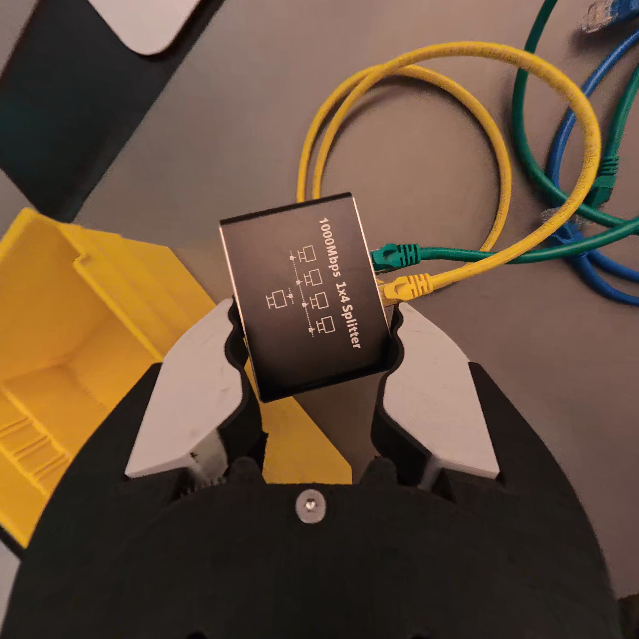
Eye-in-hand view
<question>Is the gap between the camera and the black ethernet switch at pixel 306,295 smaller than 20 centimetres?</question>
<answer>yes</answer>
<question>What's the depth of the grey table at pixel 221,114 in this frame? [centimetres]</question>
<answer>20.7</answer>
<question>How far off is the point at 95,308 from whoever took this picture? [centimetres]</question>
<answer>23.8</answer>
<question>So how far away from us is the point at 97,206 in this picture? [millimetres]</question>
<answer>243</answer>
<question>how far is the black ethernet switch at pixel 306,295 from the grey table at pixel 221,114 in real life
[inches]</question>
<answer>7.3</answer>
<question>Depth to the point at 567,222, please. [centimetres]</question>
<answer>17.2</answer>
